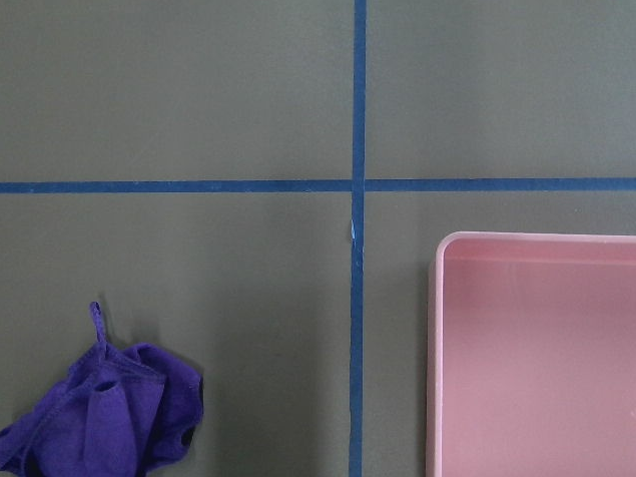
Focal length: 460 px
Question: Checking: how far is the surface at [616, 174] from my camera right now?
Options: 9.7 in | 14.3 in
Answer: 14.3 in

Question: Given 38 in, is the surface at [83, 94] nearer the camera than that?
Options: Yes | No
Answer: Yes

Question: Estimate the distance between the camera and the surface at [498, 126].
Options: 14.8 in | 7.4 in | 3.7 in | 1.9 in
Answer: 14.8 in

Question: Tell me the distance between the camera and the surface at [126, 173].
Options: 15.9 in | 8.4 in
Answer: 15.9 in

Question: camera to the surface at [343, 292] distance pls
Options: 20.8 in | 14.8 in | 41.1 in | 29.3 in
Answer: 14.8 in

